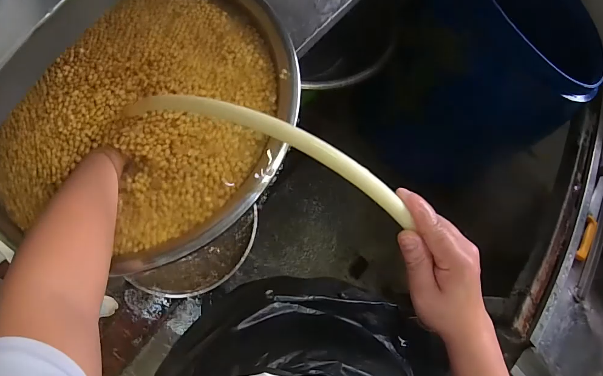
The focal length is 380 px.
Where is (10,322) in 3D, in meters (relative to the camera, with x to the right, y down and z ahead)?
(-0.216, 0.095, 0.203)

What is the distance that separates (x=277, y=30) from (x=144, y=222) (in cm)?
31.9

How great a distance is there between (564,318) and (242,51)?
894mm

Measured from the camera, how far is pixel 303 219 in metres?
1.456

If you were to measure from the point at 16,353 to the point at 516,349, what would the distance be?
84.9 cm

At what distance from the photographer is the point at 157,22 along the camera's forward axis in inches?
19.08

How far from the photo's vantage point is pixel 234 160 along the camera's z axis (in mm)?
467

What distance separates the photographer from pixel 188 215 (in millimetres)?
449

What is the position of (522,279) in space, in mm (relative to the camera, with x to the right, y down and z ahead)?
(524, 185, 742)

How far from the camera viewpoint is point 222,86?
0.488 metres

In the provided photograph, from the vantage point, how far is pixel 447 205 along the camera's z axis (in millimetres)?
1277

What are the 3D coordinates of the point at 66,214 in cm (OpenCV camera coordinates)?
(-21.7, 1.9, 29.9)

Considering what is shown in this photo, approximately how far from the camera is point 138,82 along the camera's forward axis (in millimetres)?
454

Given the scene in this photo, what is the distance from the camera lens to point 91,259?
306 millimetres

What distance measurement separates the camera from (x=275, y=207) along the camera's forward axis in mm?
1459

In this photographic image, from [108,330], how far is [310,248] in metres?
0.829
